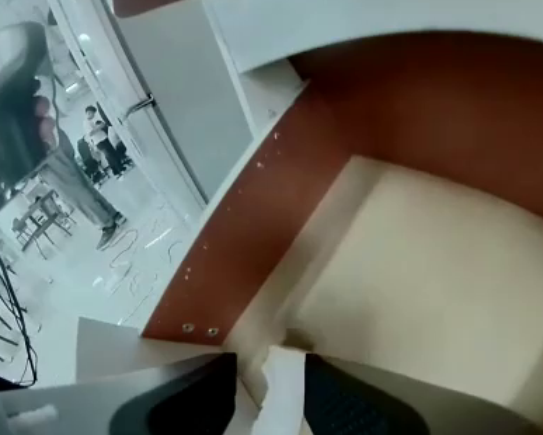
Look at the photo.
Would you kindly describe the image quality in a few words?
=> Somewhat soft and slightly blurry.
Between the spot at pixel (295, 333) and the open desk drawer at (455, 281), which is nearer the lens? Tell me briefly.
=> It's the open desk drawer at (455, 281).
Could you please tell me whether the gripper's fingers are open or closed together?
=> The gripper is open, with its two black fingers apart and something white visible between them.
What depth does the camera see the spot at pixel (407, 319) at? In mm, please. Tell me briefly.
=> Roughly 132 mm from the viewpoint.
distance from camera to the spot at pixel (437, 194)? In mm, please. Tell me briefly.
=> It's roughly 162 mm from the lens.
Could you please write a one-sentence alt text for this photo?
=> A robot gripper's view into an open drawer with reddish-brown sides and a cream bottom, with a bright room in the background.
